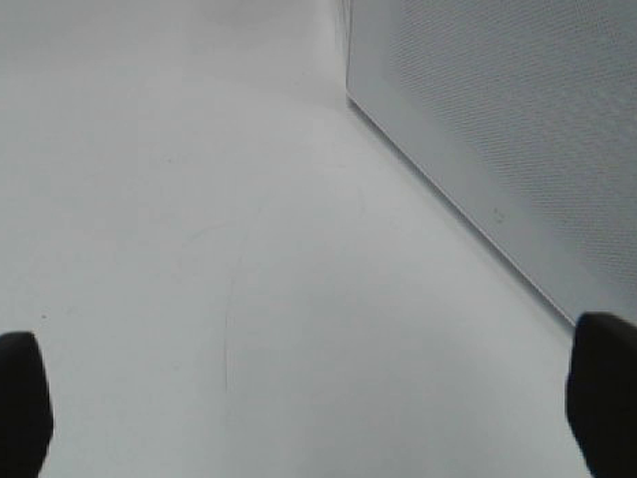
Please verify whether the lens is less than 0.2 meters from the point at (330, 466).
Nope.
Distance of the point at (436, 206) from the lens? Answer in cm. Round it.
About 48 centimeters.
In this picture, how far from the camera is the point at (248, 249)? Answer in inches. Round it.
It's roughly 18 inches from the lens.
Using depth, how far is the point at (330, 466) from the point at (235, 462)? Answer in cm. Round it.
~5 centimeters
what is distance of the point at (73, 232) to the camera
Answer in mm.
Maybe 458 millimeters.
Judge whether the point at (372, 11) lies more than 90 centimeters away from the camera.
Nope.
